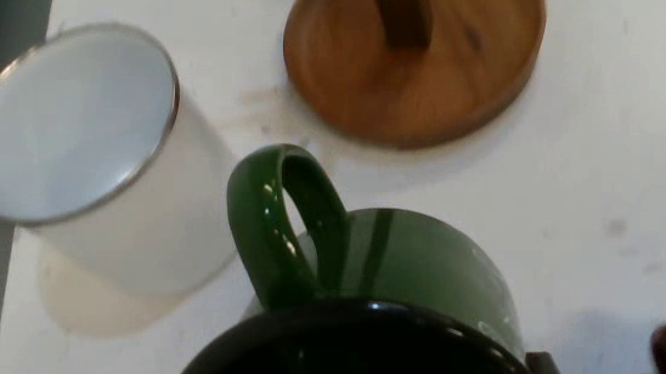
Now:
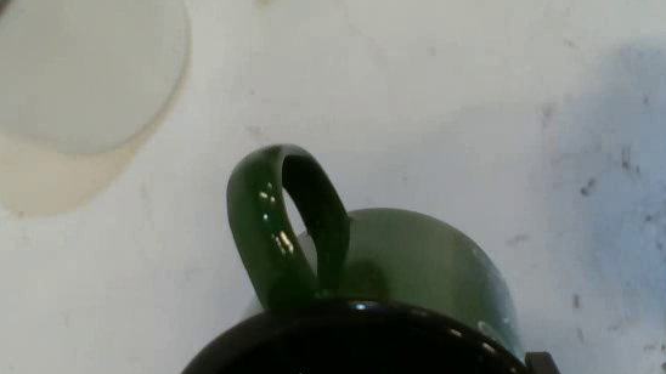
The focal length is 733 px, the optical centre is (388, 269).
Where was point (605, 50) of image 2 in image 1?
[574, 312]
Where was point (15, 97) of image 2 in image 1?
[106, 250]
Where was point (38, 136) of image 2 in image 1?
[108, 276]
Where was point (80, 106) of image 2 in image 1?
[152, 262]
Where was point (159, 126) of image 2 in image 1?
[206, 285]
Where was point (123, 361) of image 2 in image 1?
out of view
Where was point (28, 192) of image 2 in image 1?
[79, 313]
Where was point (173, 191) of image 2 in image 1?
[204, 341]
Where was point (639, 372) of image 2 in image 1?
out of view
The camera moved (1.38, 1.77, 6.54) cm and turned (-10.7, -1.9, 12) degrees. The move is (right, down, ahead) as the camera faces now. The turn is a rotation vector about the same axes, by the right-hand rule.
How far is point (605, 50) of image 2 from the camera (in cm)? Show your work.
Same point in image 1: (574, 312)
Lens distortion: small
Corrected for the turn = (574, 312) rotated by (10.7, 1.9, -12) degrees = (593, 132)
Shift in y = 132 − 50 = 82 px
Pixels from centre = 132 − 269 = -137 px
Depth = (focal length × move down − pixels from centre × move ahead) ÷ shift = (733 × 1.77 − (-137) × 6.54) ÷ 82 = (1297.41 − (-895.98)) ÷ 82 = 2193.39 ÷ 82 = 26.7 cm
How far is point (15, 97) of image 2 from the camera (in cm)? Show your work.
Same point in image 1: (106, 250)
Lens distortion: small
Corrected for the turn = (106, 250) rotated by (10.7, 1.9, -12) degrees = (117, 170)
Shift in x = 117 − 15 = 102 px
Pixels from centre = 117 − 388 = -271 px
Depth = (focal length × move right − pixels from centre × move ahead) ÷ shift = (733 × 1.38 − (-271) × 6.54) ÷ 102 = (1011.54 − (-1772.34)) ÷ 102 = 2783.88 ÷ 102 = 27.3 cm
